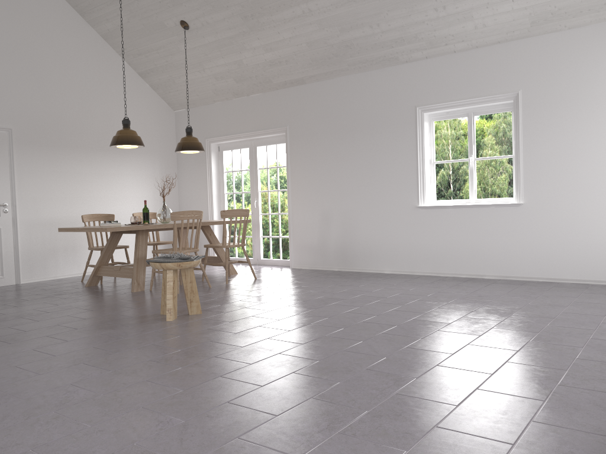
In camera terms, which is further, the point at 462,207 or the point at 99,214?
the point at 99,214

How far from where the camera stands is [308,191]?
751 cm

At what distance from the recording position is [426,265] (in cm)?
649

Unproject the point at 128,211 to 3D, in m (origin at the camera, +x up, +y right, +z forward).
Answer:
(0.25, -2.78, 8.36)

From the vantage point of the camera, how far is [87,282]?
652 cm

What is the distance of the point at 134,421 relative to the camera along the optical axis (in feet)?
7.40

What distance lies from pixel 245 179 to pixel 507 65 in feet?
14.1

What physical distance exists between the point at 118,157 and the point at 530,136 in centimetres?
593

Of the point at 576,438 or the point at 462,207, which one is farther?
the point at 462,207

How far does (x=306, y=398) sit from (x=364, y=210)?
470 cm

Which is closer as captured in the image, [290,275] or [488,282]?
[488,282]

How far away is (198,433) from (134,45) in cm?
715

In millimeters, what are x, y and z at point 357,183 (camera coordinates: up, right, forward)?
(581, 732, 7016)

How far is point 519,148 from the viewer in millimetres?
5785

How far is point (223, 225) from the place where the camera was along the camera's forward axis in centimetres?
640

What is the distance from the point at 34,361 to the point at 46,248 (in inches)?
178

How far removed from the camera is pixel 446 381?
8.60 feet

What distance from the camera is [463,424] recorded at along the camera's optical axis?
2105 mm

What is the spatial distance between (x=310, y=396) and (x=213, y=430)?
523 millimetres

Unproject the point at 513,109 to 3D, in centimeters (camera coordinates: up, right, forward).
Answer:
(131, 234, 582)

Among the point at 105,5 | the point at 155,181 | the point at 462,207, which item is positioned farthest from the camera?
the point at 155,181

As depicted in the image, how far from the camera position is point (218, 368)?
296cm

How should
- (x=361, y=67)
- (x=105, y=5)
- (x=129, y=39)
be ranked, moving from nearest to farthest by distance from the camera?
(x=361, y=67), (x=105, y=5), (x=129, y=39)
